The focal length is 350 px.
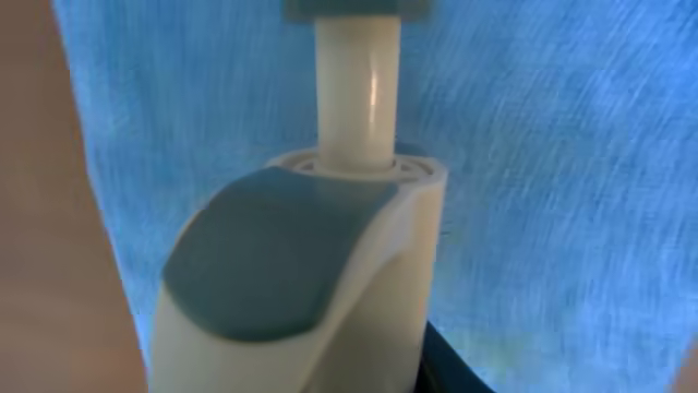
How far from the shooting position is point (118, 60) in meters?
0.164

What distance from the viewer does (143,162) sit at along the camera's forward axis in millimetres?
184

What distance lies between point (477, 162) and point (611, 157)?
0.156 ft

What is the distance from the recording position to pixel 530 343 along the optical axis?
17.2cm

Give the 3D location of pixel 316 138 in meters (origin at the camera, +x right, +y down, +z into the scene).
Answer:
(-0.011, -0.027, 0.157)

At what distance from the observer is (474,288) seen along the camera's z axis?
168mm

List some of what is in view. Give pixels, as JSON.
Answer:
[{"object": "pipette", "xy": [305, 272]}]

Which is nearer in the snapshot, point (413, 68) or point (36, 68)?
point (413, 68)

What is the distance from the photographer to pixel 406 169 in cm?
14.8

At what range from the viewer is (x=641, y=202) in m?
0.135

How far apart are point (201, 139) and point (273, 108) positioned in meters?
0.042

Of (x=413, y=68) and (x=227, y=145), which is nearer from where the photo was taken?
(x=413, y=68)

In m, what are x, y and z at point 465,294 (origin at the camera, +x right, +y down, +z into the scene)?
(0.060, 0.046, 0.170)

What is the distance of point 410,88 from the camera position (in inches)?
5.47

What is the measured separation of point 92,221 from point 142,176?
5.6cm

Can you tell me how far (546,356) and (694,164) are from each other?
0.105 m

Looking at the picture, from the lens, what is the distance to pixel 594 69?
0.122m

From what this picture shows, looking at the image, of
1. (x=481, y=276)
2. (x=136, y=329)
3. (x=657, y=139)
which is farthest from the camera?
(x=136, y=329)
